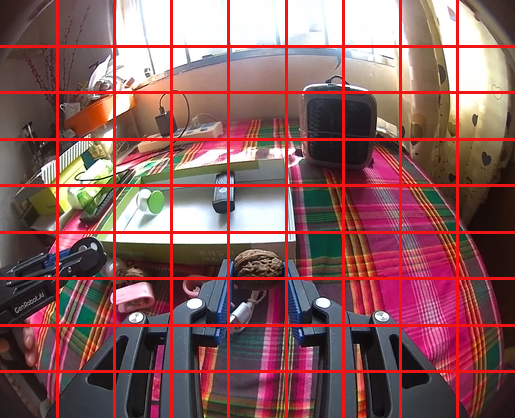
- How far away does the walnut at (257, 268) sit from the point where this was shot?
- About 4.3 in
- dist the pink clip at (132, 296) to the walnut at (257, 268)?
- About 5.3 in
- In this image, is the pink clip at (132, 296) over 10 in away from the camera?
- Nope
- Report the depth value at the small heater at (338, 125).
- About 9.6 in
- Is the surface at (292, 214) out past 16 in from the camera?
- Nope
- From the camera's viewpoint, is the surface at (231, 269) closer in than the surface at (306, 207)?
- Yep
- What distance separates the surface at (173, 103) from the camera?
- About 21.4 in
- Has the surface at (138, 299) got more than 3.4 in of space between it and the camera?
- Yep
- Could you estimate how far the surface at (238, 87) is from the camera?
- About 19.5 in
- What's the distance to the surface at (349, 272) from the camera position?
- About 6.7 in
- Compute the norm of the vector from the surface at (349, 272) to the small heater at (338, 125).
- About 7.8 in
